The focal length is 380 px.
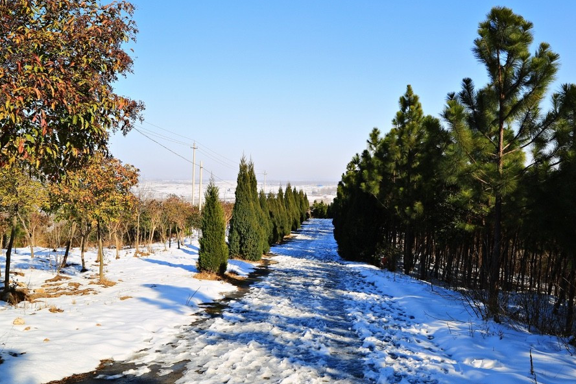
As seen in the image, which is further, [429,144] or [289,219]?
[289,219]

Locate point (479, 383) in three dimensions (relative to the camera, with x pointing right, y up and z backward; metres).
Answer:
(2.34, -2.33, -4.50)

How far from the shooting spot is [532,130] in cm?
810

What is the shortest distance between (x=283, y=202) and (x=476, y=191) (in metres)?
27.4

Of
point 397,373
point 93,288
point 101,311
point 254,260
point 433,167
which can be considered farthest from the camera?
point 254,260

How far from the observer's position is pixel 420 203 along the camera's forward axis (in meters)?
13.2

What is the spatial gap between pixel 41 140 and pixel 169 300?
5741mm

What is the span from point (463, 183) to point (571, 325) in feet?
11.9

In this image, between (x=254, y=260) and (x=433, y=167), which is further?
(x=254, y=260)

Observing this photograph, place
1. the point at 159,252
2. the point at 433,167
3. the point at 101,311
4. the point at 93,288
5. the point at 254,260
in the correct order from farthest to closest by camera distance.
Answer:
the point at 159,252
the point at 254,260
the point at 433,167
the point at 93,288
the point at 101,311

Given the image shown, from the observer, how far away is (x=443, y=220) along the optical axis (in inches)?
524

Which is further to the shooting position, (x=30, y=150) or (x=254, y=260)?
(x=254, y=260)

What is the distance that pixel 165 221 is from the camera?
2439 centimetres

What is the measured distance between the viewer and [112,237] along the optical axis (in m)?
24.0

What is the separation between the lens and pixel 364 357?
18.3ft

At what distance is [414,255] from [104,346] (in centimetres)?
1500

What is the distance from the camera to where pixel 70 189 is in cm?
1062

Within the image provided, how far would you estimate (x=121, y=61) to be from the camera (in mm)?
5641

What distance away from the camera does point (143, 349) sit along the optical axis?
6.18m

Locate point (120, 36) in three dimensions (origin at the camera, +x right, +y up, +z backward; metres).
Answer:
(-2.26, 2.13, -5.39)

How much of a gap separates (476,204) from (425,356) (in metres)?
6.57

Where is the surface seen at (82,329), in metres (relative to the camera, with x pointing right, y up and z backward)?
(-3.41, -2.30, -6.74)

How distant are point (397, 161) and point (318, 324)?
33.6ft
